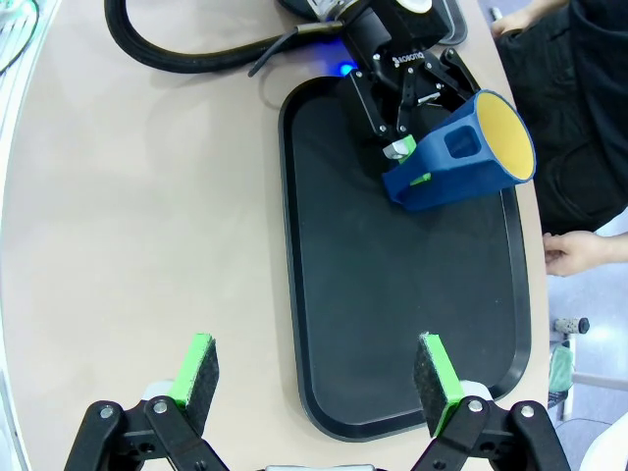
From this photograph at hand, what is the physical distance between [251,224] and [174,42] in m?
0.214

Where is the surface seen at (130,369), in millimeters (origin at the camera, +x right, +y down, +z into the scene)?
(-157, 107, 258)

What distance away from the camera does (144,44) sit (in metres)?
0.254

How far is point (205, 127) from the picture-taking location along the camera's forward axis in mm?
303

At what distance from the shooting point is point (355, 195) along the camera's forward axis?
1.066 ft

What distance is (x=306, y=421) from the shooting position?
0.287 metres

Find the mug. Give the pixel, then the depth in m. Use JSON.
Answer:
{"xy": [461, 151], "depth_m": 0.241}

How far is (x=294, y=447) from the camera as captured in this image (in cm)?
28.0

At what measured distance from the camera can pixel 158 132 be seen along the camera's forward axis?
0.292 metres

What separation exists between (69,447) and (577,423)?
7.298ft

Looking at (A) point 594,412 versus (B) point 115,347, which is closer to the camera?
(B) point 115,347

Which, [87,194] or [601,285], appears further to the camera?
[601,285]

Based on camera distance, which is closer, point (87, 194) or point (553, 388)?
point (87, 194)

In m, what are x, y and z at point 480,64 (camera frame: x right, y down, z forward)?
(0.223, -0.244, 0.404)

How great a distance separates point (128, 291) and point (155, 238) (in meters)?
0.051

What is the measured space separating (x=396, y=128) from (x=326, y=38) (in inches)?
6.37

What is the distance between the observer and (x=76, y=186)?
26.6cm

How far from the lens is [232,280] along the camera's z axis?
290mm
